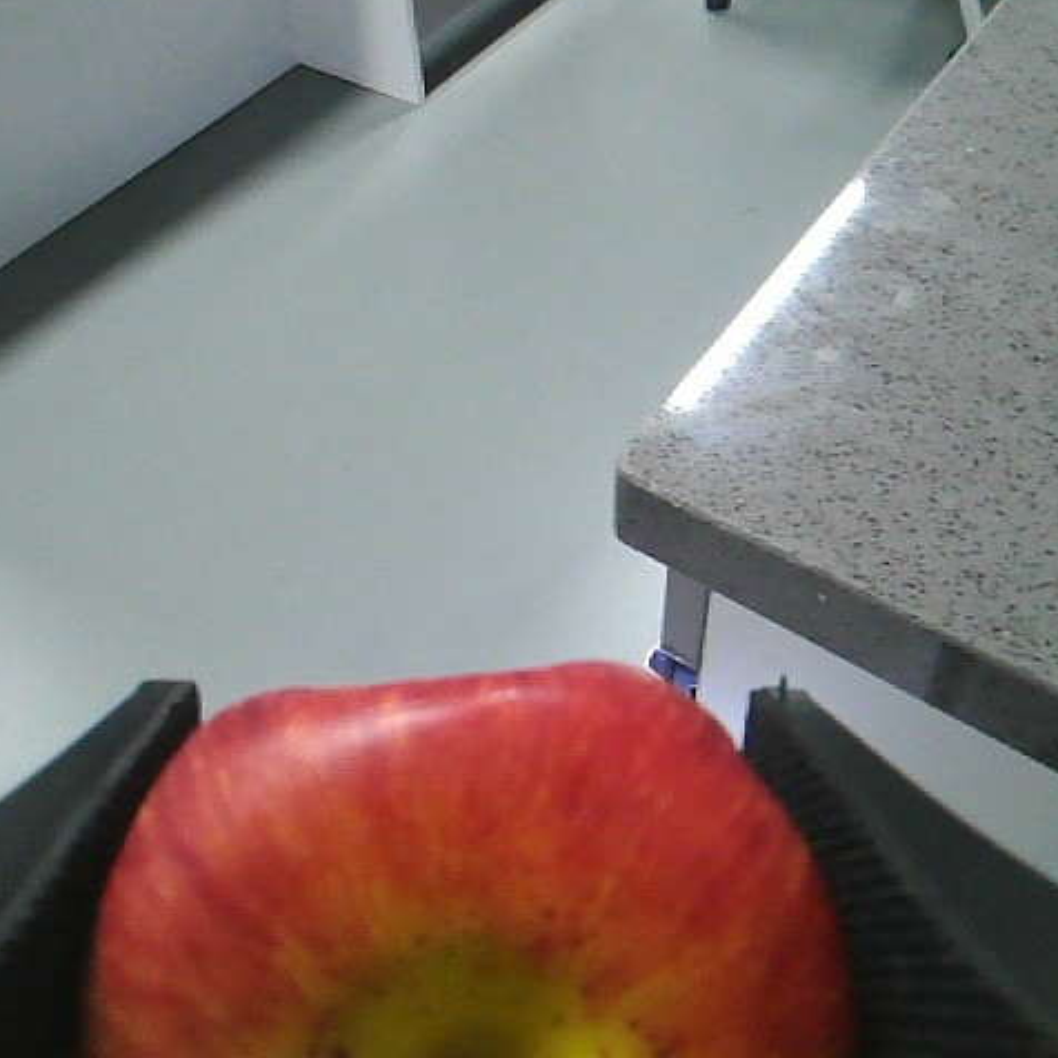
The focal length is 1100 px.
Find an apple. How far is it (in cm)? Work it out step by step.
Position in the image: (536, 863)
Endpoints: (118, 860), (812, 860)
Size in pixels = 812 - 118 = 694 px
Physical size: about 5.5 cm
Depth = focal length * physical size / size in pixels = 1100 * 5.5 / 694 = 8.7 cm
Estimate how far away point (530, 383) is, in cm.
160.0
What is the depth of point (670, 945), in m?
0.082
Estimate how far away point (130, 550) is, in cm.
145.9
